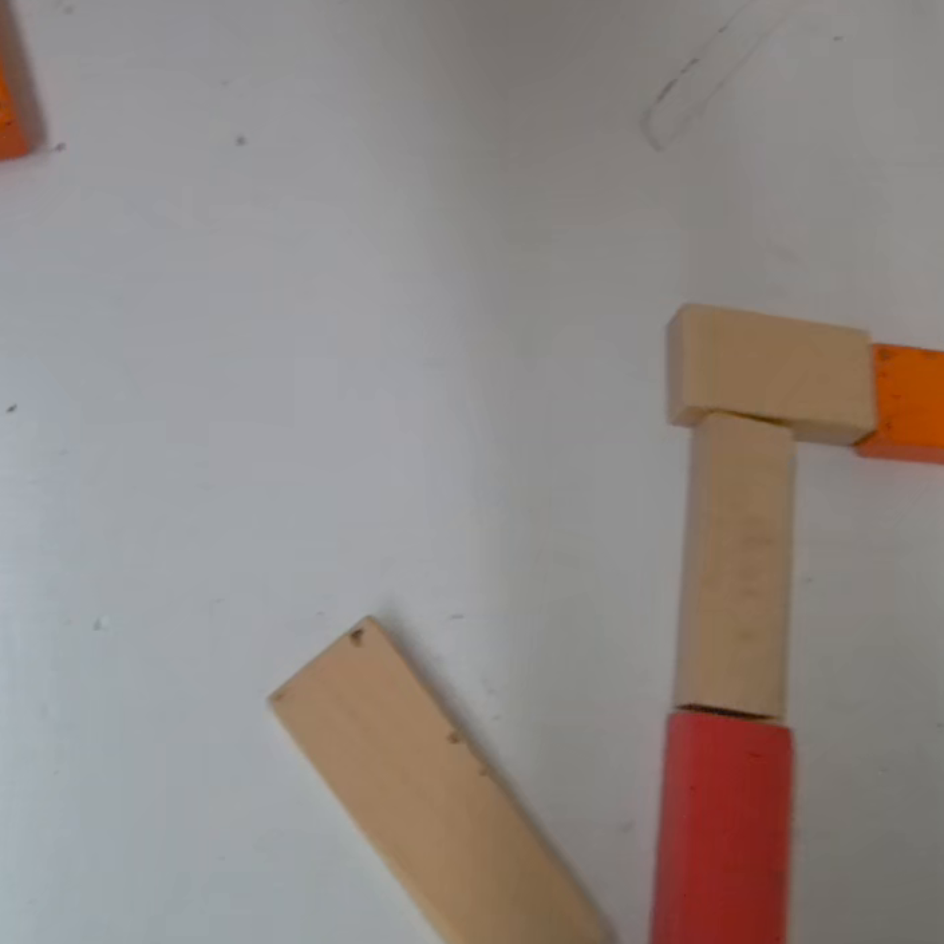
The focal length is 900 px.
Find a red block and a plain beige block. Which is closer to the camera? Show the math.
Red block: at (727, 770), depth ≈ 22.9 cm
Plain beige block: at (771, 368), depth ≈ 26.0 cm
Compare the depths: 22.9 < 26.0
Closer to the camera: red block
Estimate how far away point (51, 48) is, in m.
0.24
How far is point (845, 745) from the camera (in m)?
0.26
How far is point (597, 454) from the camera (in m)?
0.25
